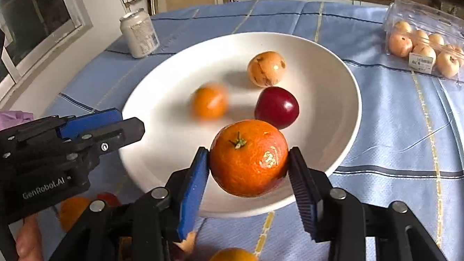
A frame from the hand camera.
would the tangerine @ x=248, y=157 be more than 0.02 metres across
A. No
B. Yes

B

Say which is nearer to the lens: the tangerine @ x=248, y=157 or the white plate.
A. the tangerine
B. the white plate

A

